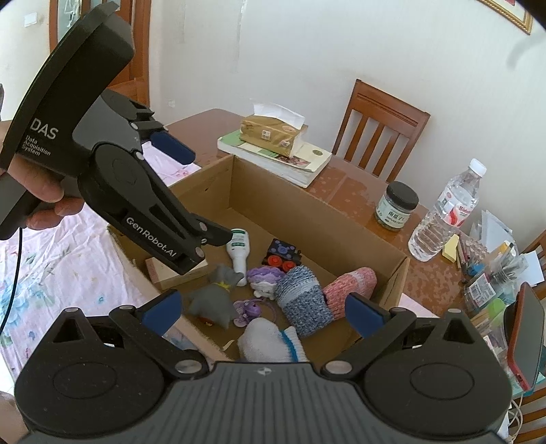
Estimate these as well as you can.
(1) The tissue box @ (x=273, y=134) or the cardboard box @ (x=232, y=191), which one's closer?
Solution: the cardboard box
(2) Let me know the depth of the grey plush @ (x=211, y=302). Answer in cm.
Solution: 27.0 cm
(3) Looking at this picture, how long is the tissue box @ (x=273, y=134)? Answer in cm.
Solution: 14.6 cm
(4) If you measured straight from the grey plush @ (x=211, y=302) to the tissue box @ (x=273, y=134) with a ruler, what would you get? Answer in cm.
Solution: 38.9 cm
